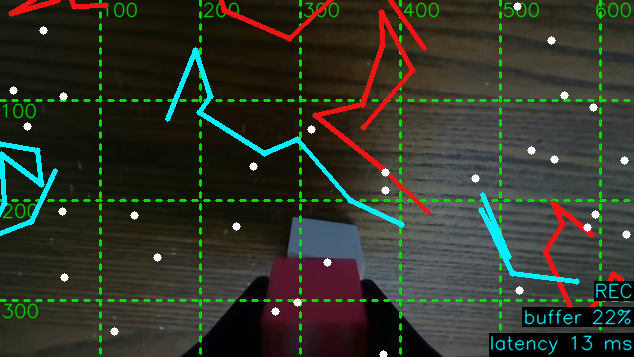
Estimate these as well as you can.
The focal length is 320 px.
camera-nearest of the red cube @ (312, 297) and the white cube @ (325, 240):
red cube
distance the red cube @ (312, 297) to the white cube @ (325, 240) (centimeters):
4
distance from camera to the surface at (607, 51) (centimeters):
11
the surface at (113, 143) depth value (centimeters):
12
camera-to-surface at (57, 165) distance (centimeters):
12
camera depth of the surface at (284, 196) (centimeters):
13
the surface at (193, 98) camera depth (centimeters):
11
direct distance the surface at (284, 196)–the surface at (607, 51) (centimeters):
12
